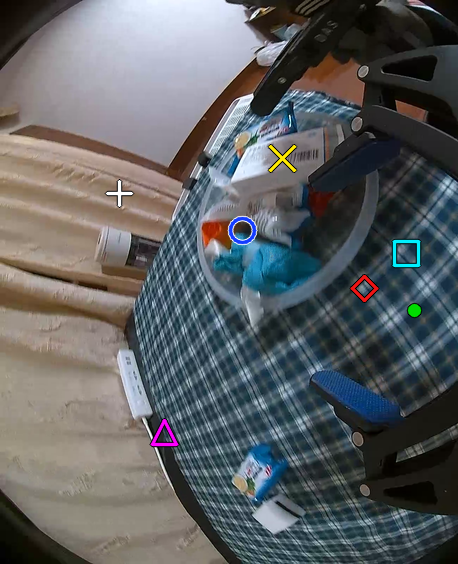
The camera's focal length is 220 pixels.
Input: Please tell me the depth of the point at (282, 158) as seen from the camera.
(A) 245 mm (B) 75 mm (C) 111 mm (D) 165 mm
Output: D
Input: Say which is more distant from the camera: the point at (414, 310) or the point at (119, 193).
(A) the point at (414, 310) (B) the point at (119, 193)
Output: B
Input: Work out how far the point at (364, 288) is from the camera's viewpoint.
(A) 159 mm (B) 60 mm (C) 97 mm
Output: A
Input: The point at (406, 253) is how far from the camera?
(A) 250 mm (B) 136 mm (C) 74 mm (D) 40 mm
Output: B
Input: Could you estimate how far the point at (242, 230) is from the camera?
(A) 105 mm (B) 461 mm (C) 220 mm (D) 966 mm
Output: C
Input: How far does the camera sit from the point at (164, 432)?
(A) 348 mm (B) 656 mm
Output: A
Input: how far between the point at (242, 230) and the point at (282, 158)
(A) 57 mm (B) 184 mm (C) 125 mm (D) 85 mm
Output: D
